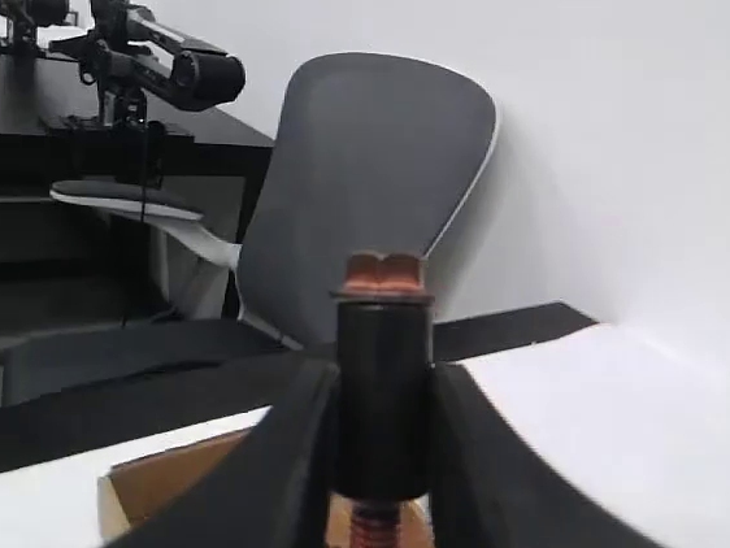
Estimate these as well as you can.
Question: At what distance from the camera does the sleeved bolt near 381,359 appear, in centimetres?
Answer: 11.1 cm

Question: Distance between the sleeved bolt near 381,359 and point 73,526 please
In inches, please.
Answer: 13.3 in

